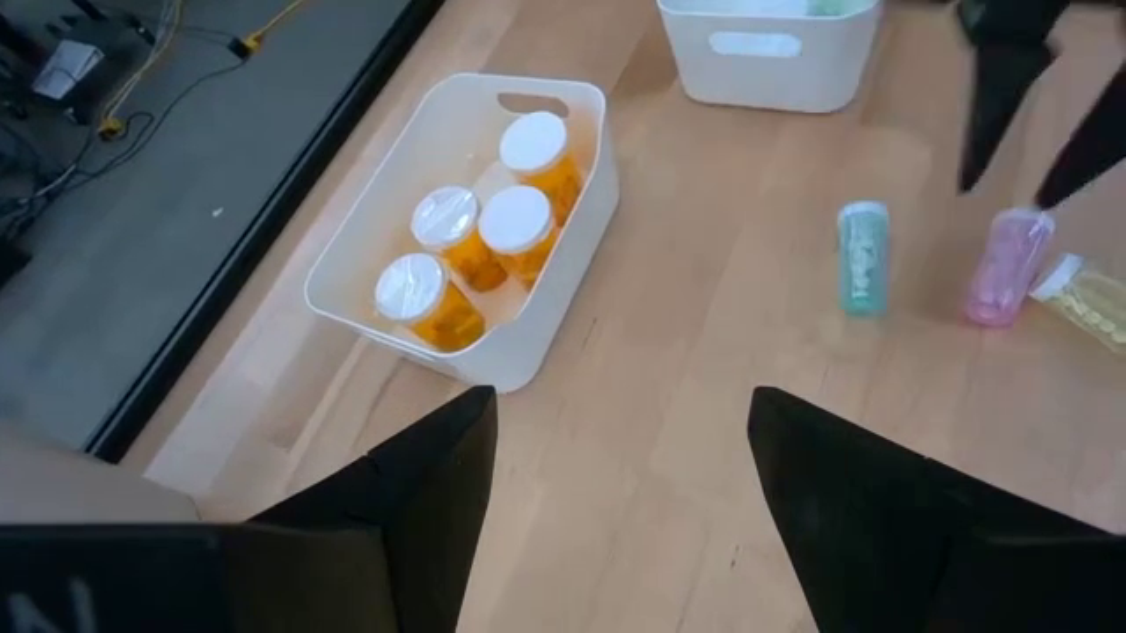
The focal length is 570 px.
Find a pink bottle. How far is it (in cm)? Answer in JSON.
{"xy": [1023, 229], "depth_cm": 30.1}
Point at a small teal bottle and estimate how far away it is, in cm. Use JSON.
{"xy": [862, 218], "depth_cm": 33.1}
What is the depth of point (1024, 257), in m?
0.298
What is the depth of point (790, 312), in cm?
34.4
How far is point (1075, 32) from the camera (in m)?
0.372
